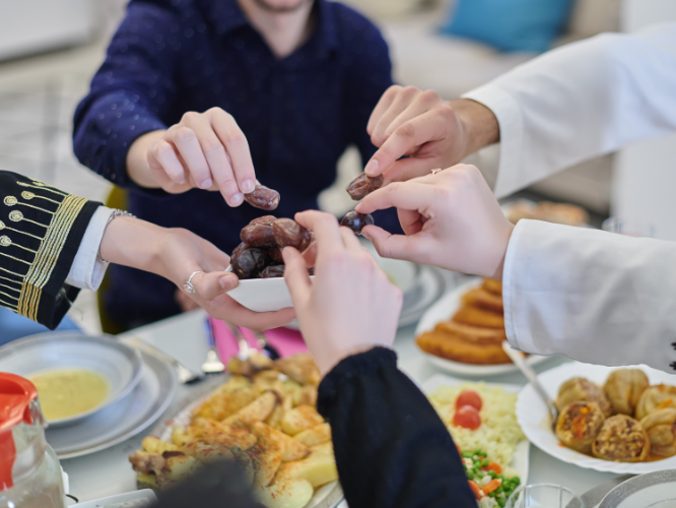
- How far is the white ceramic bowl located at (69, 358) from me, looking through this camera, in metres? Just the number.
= 1.186
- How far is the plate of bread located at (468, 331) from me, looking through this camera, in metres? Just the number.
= 1.230
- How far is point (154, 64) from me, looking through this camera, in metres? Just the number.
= 1.440
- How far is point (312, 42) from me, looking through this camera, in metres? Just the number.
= 1.543
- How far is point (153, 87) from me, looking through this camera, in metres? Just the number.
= 1.408
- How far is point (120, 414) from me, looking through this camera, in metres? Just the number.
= 1.111
